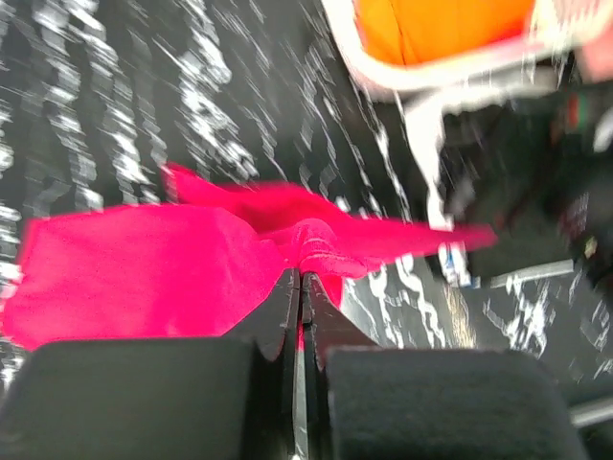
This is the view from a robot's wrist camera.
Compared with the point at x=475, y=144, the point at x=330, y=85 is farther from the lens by 260 mm.
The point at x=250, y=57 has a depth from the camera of 484 mm.
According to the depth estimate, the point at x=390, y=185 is 480 mm from the camera.
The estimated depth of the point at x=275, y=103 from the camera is 480 mm.
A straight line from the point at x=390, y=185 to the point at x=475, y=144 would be 253 mm long.
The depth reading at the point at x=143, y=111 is 468 mm.
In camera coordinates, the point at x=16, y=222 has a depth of 444 mm.
